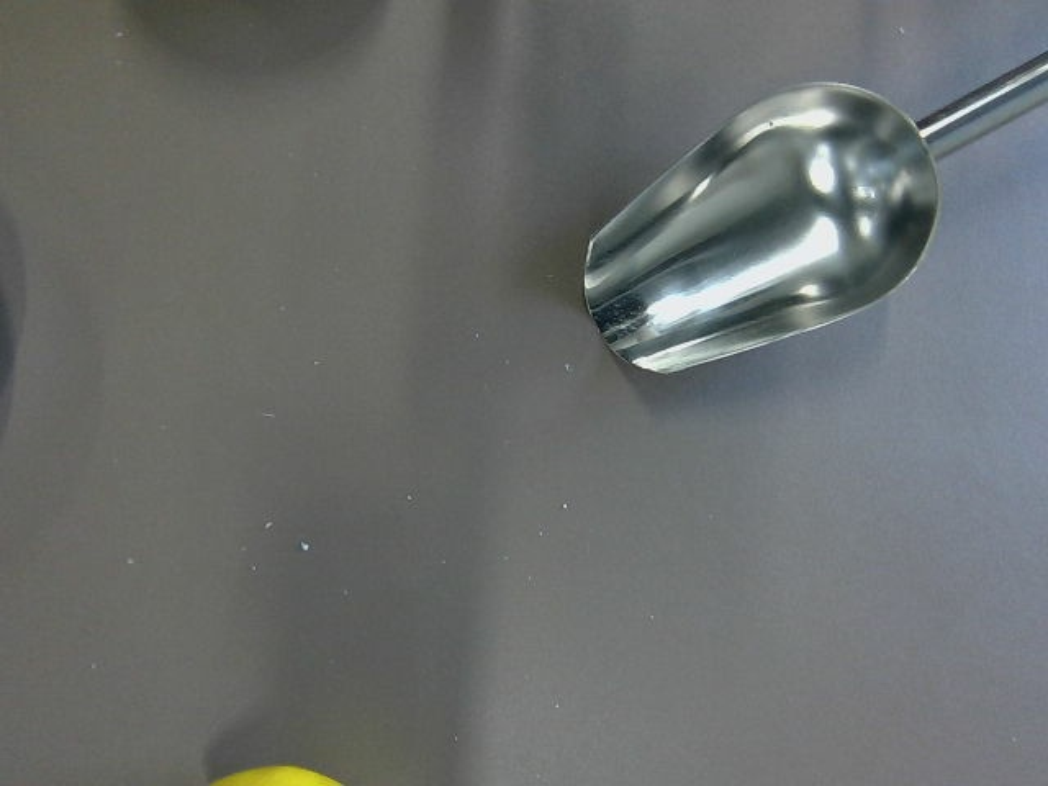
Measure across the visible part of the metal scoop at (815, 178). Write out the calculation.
Actual size ≈ 9.4 cm
Edge pixels: (787, 92), (859, 308)
Size in the image = √((859 − 787)² + (308 − 92)²) = 228 px
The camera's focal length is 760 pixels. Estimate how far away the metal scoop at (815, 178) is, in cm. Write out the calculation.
Depth = focal length × actual size ÷ size in the image = 760 × 9.4 ÷ 228 = 31.3 cm
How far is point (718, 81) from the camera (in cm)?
35.5
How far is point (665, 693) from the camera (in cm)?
33.0
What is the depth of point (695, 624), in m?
0.333
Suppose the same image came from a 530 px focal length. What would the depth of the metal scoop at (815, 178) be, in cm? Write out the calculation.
Depth = focal length × actual size ÷ size in the image = 530 × 9.4 ÷ 228 = 21.9 cm
